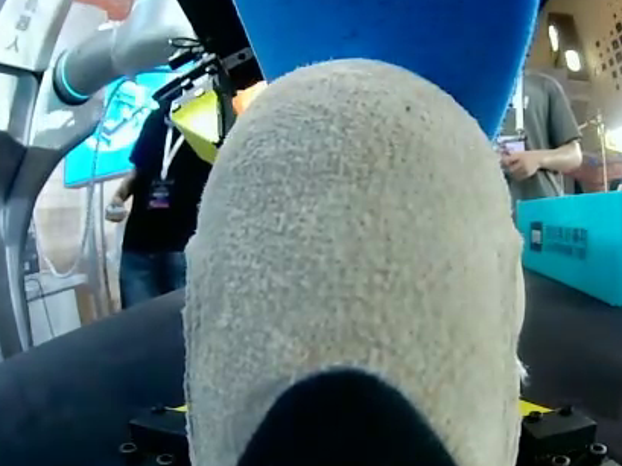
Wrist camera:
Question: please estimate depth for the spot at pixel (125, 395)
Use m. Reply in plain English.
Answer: The spot at pixel (125, 395) has a depth from the camera of 0.168 m.

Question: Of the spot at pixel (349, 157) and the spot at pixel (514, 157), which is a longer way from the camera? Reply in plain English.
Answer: Depth comparison of the spot at pixel (349, 157) and the spot at pixel (514, 157): the farther is the spot at pixel (514, 157).

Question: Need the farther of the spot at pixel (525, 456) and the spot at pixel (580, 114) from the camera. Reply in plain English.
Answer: Of the two, the spot at pixel (525, 456) and the spot at pixel (580, 114), the farther is the spot at pixel (580, 114).

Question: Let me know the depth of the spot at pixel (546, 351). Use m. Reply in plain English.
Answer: The camera sees the spot at pixel (546, 351) at a depth of 0.184 m.

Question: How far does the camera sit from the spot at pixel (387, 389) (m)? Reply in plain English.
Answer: The spot at pixel (387, 389) appears at a camera distance of 0.038 m.

